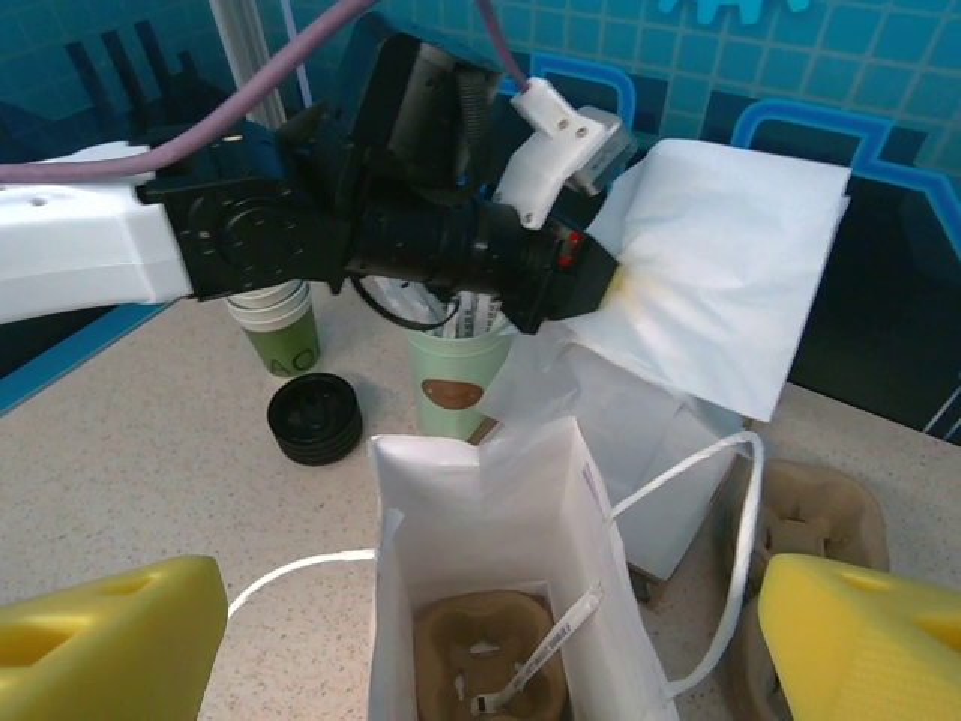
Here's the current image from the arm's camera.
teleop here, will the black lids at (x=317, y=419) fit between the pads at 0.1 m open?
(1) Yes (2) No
1
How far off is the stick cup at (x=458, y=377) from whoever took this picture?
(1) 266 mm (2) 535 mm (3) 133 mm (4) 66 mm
2
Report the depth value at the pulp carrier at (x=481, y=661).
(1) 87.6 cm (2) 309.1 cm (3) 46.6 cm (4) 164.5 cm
3
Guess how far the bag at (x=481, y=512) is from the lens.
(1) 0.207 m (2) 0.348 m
2
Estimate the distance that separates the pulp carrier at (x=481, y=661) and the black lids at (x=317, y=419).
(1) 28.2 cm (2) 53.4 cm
1
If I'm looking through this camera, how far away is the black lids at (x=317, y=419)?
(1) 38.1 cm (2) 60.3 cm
2
